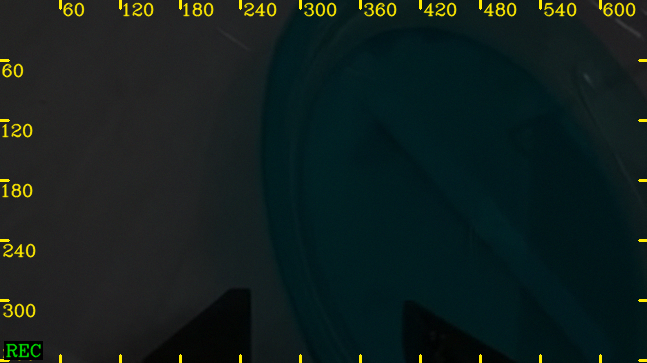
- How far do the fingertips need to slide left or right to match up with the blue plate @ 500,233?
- 0.051 m to the right.
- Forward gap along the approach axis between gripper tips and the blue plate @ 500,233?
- About 0.045 m.
